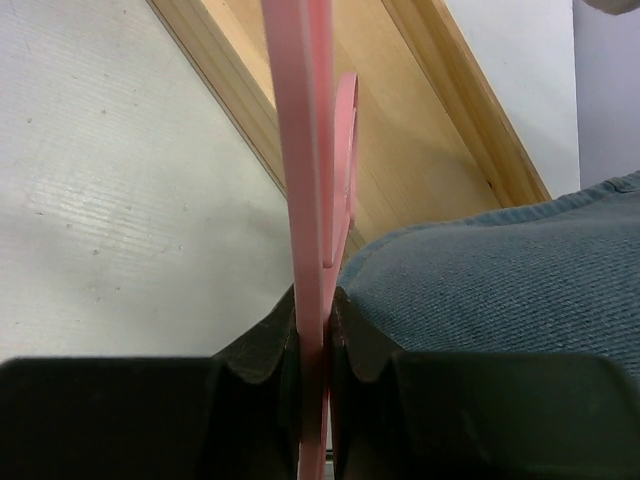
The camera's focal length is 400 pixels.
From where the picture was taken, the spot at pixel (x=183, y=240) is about 261 millimeters away.
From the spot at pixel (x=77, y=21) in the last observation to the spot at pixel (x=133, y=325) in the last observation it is 195 millimeters.
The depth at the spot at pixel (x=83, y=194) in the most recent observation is 234 millimeters.
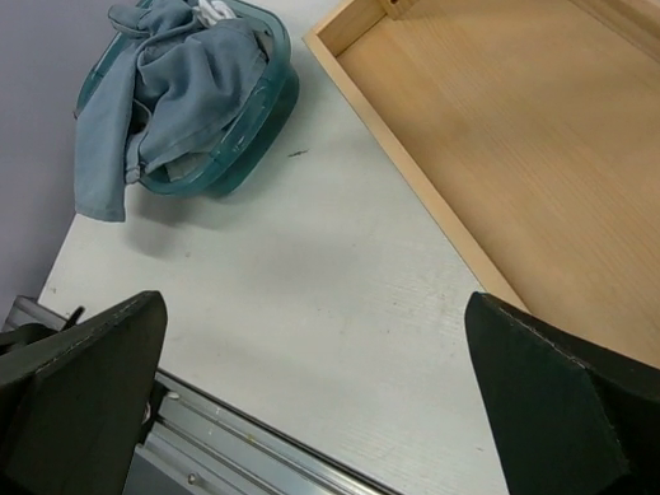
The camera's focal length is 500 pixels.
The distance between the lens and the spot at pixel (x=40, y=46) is 744 millimeters.
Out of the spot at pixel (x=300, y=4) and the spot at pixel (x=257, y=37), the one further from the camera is the spot at pixel (x=300, y=4).
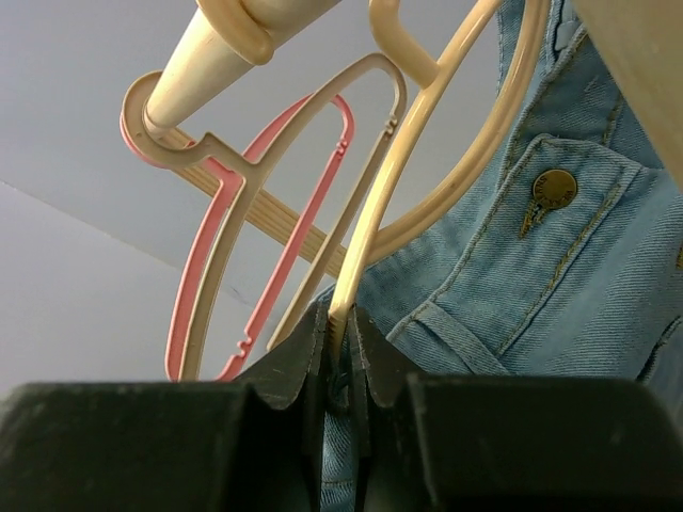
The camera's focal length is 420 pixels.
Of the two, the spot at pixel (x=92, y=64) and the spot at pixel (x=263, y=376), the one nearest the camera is the spot at pixel (x=263, y=376).
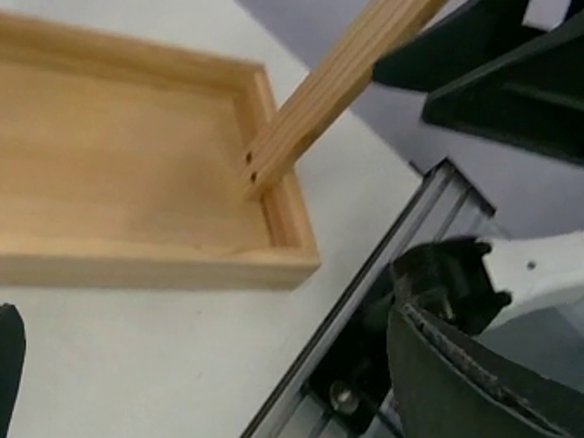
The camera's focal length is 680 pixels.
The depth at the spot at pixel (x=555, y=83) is 298 millimeters.
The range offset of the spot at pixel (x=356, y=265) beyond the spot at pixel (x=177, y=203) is 94 millimeters.
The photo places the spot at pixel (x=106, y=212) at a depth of 573 millimeters.
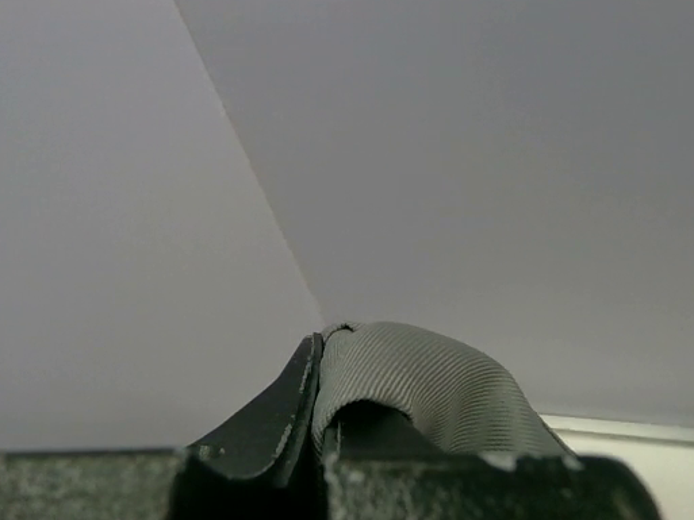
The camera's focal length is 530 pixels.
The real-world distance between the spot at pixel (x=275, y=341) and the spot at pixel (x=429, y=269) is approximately 204 millimeters.
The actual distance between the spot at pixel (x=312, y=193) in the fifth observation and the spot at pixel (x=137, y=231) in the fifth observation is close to 222 millimeters.
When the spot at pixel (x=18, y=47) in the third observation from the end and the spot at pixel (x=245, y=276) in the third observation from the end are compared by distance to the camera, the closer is the spot at pixel (x=18, y=47) in the third observation from the end.
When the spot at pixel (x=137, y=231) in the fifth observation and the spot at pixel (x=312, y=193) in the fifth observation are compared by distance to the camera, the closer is the spot at pixel (x=137, y=231) in the fifth observation.
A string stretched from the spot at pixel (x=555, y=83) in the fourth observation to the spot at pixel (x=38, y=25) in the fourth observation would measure 444 millimeters.
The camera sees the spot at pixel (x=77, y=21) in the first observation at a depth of 247 millimeters.
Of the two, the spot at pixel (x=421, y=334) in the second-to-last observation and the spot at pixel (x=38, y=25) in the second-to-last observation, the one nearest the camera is the spot at pixel (x=421, y=334) in the second-to-last observation.
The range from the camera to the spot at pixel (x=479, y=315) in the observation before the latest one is 544 millimeters.
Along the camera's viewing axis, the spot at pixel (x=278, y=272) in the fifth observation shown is 653 millimeters out.
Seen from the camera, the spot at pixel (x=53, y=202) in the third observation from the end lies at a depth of 944 millimeters.
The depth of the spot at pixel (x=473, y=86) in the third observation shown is 701 millimeters.
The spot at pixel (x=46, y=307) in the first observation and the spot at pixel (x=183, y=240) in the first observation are 85 millimeters apart.
